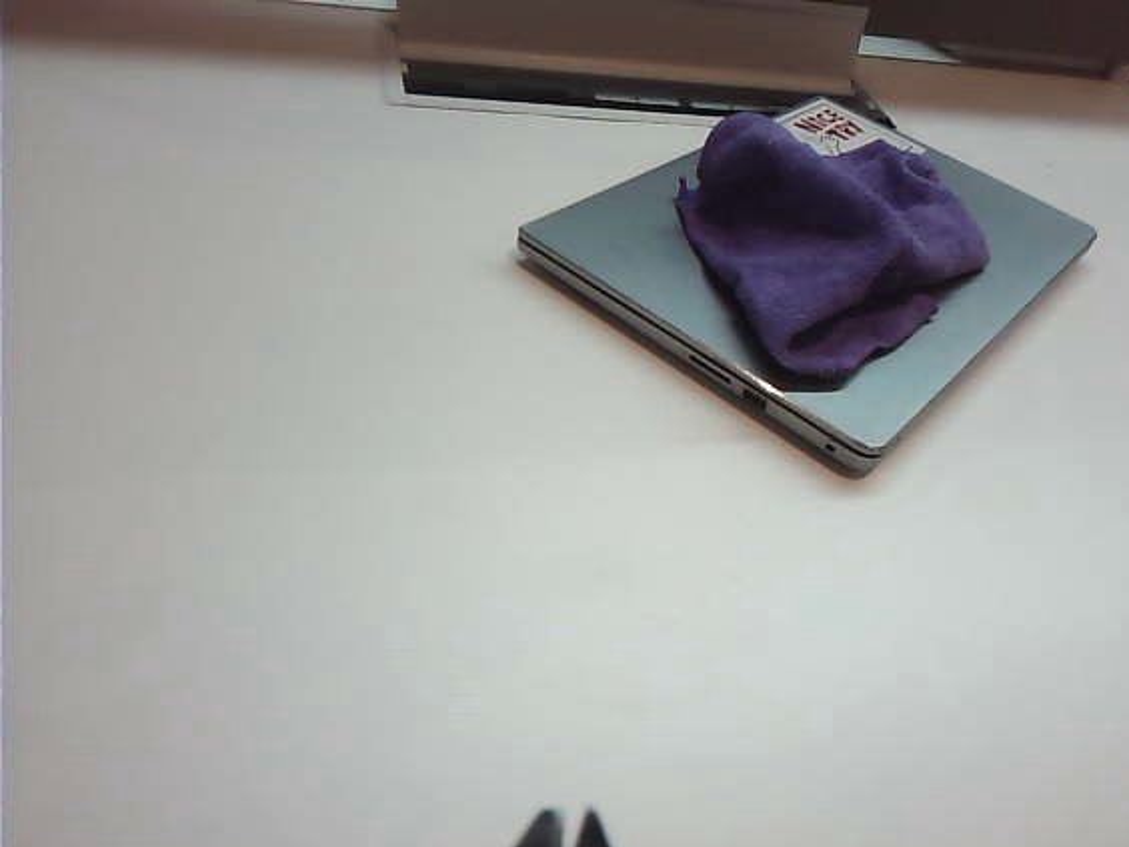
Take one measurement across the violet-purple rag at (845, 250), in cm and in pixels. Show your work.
Actual size ≈ 14.6 cm
Edge pixels: (749, 114), (907, 338)
Size in pixels = √((907 − 749)² + (338 − 114)²) = 274 px
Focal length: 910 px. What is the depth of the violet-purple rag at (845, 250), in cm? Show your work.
Depth = focal length × actual size / size in pixels = 910 × 14.6 / 274 = 48.5 cm
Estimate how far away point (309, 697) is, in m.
0.302
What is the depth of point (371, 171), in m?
0.534
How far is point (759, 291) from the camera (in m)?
0.444
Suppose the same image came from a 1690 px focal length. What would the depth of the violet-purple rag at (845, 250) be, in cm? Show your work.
Depth = focal length × actual size / size in pixels = 1690 × 14.6 / 274 = 90.1 cm
